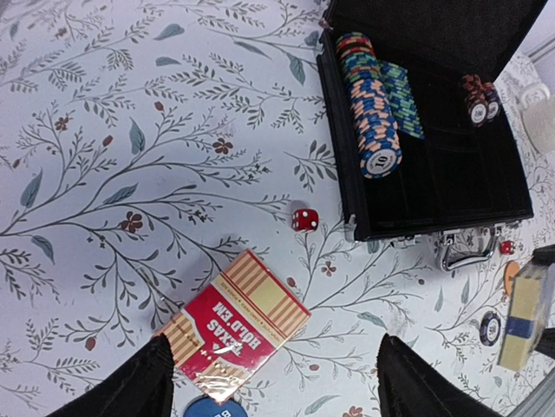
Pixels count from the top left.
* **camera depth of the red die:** 21.7cm
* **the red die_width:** 2.0cm
